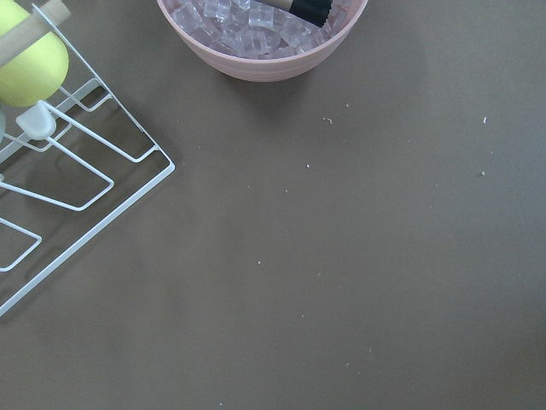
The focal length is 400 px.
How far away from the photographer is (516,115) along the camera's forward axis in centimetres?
44.4

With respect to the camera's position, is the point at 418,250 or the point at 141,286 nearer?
the point at 141,286

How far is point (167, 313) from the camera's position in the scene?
1.177 ft

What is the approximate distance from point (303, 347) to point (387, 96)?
274 mm

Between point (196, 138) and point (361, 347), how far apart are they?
256mm

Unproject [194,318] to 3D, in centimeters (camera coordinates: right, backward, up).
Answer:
(-7.2, -36.1, -10.1)

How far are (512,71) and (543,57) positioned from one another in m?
0.047

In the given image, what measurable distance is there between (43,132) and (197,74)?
0.192 metres

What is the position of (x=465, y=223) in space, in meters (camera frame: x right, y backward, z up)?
(0.198, -0.410, -0.017)

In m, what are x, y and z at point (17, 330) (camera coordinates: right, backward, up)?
(-0.221, -0.342, -0.106)

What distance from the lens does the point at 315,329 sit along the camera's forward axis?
0.371 meters

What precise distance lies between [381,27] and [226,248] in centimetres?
30.0

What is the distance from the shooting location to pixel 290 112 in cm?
41.2

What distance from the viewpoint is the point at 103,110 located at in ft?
1.277

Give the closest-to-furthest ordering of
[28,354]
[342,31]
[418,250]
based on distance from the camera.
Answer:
[342,31] → [28,354] → [418,250]

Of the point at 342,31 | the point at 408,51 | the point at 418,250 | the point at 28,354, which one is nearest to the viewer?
the point at 342,31

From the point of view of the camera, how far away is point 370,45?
17.30 inches

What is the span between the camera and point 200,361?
35.4 cm

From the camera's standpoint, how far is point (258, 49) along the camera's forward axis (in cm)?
35.6

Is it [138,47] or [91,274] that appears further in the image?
[138,47]

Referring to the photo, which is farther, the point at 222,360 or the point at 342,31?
the point at 222,360

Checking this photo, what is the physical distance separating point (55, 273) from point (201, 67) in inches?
9.58

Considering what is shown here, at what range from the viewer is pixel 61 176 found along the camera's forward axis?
1.222 ft
